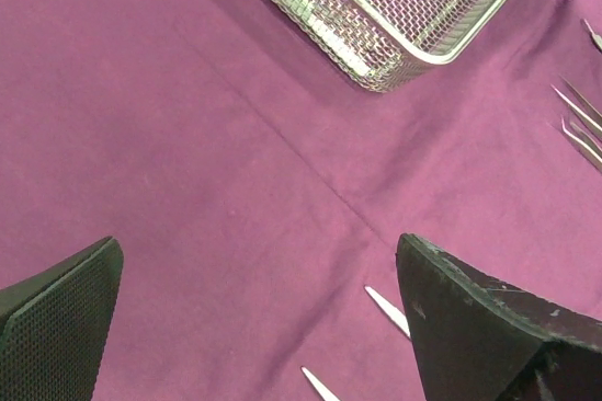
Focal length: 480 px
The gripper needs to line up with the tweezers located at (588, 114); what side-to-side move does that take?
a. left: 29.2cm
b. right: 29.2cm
b
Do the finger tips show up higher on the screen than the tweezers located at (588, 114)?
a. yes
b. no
b
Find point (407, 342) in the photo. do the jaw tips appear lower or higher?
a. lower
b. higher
b
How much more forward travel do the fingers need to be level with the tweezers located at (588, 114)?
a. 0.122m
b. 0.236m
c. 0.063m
b
